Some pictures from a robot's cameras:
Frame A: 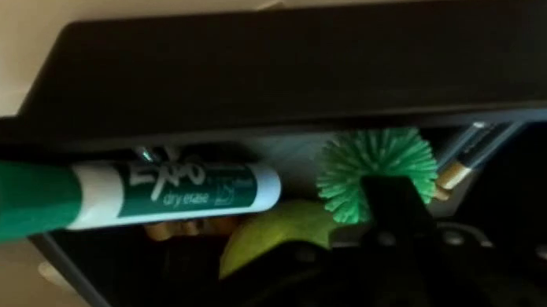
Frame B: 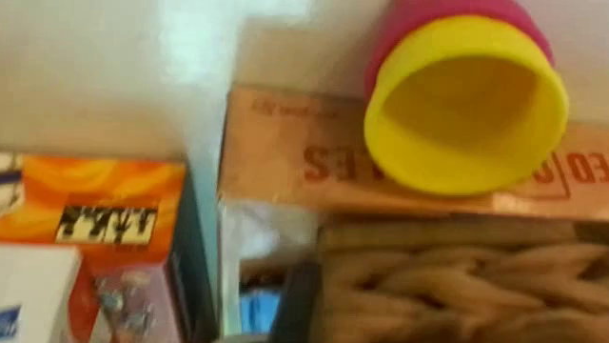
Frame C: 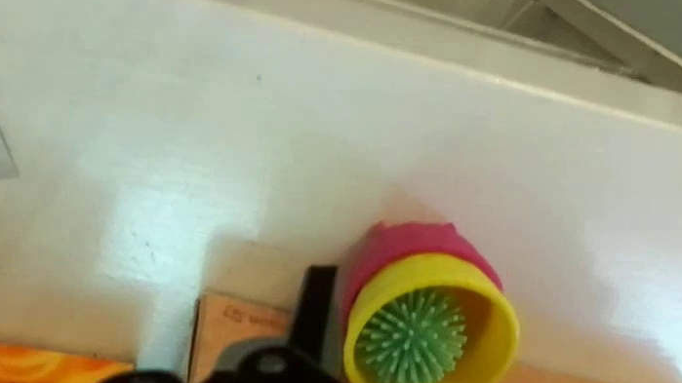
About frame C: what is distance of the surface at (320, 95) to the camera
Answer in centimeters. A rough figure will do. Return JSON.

{"answer_cm": 25}

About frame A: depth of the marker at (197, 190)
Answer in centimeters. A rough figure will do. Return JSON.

{"answer_cm": 17}

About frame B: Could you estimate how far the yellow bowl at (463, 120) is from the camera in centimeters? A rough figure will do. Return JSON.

{"answer_cm": 23}

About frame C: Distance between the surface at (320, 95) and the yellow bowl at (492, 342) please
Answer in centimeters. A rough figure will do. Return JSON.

{"answer_cm": 11}

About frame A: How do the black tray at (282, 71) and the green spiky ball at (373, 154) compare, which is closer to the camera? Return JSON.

{"answer": "black tray"}

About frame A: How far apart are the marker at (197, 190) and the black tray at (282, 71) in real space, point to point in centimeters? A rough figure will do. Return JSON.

{"answer_cm": 5}

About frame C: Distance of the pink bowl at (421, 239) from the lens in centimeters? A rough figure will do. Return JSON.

{"answer_cm": 25}

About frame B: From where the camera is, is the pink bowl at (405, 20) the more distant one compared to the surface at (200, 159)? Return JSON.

{"answer": false}

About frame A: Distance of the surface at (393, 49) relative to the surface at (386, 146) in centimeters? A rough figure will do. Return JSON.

{"answer_cm": 4}

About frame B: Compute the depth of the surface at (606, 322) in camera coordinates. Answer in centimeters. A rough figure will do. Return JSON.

{"answer_cm": 19}

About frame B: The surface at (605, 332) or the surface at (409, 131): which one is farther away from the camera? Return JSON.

{"answer": "surface at (409, 131)"}

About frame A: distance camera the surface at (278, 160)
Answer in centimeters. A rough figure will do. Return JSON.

{"answer_cm": 21}

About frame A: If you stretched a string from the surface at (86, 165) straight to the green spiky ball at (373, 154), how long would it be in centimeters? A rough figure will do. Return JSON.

{"answer_cm": 8}

